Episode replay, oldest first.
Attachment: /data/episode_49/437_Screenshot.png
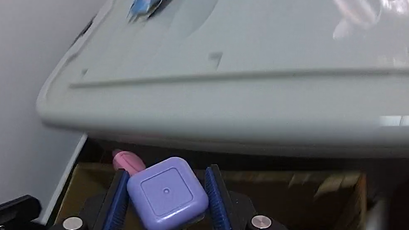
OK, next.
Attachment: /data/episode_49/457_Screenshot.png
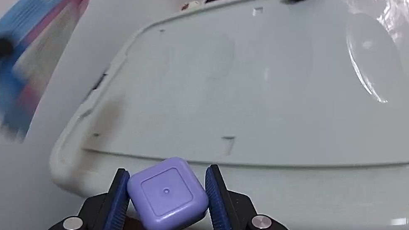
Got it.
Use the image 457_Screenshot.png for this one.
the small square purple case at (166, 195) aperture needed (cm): 3
